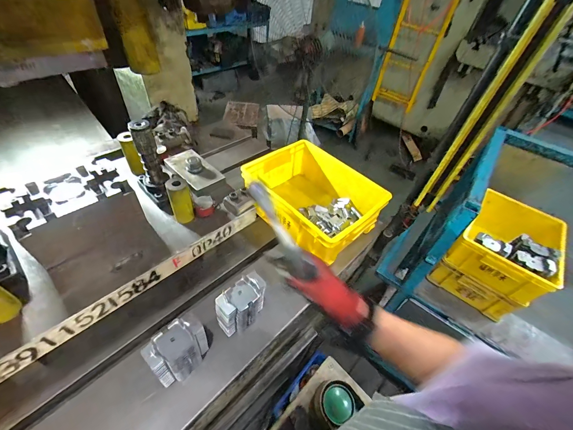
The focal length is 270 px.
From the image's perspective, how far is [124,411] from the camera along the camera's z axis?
46.4 centimetres

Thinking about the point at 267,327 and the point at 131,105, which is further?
the point at 131,105

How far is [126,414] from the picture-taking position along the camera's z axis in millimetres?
463

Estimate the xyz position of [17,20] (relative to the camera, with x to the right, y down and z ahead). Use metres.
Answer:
(-0.274, -0.198, 0.272)

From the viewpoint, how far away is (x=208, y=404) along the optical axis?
48.0cm

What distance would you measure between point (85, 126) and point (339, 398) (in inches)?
53.20

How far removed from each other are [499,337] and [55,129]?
1.812m

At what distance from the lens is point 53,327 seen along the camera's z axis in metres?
0.409

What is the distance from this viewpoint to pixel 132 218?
509mm

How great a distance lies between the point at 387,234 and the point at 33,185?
80.9 cm

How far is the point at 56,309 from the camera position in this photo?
42.4 cm

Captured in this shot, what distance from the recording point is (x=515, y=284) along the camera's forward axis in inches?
31.11

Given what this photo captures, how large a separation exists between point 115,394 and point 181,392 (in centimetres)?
11.3

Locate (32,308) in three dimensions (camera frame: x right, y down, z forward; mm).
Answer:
(-406, 149, 427)

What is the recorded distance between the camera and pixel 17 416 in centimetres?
43.4

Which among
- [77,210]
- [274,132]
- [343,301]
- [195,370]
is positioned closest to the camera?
[343,301]

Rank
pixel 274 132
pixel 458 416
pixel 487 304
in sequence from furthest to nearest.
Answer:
pixel 274 132, pixel 487 304, pixel 458 416

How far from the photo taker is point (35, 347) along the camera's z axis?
0.403 metres

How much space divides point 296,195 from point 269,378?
21.74 inches

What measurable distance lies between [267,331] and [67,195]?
45.2cm

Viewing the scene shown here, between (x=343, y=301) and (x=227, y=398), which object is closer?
(x=343, y=301)

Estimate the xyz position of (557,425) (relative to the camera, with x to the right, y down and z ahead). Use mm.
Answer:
(183, 142, 180)

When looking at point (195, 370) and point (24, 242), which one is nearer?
point (24, 242)
